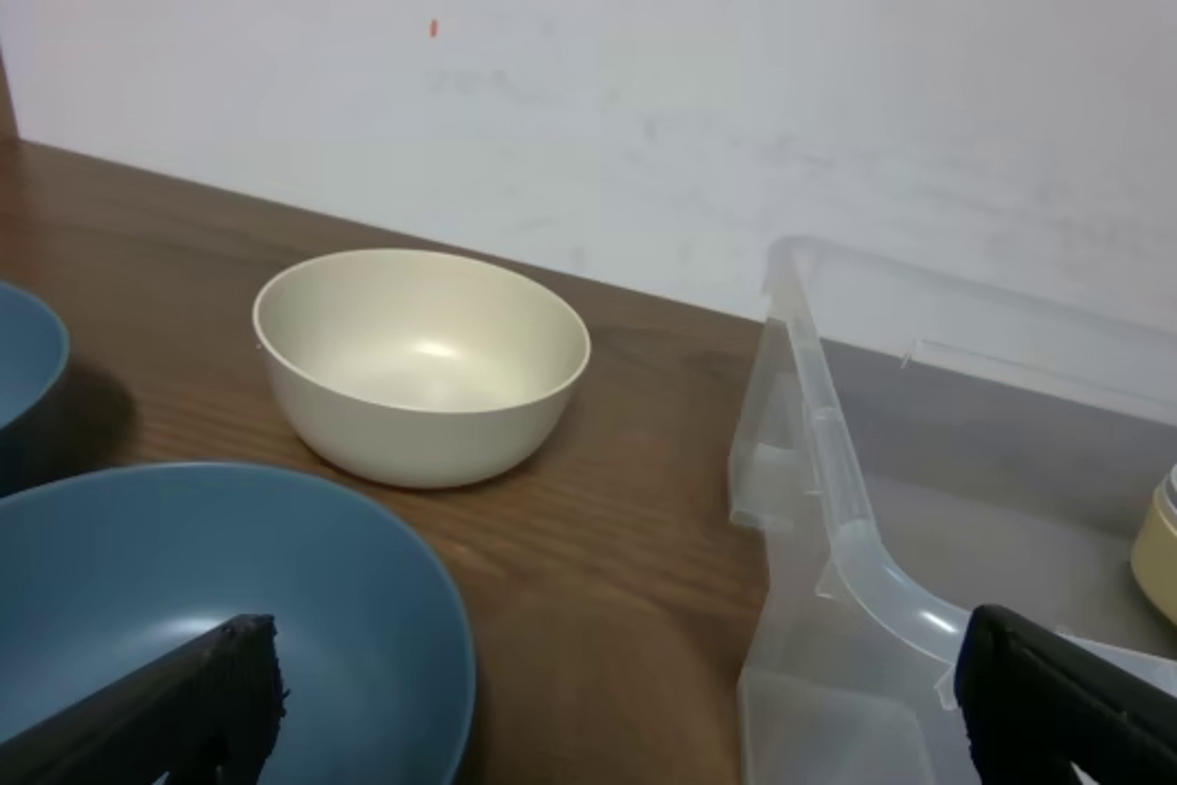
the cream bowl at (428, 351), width 15 centimetres.
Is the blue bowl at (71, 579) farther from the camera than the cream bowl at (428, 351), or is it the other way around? The cream bowl.
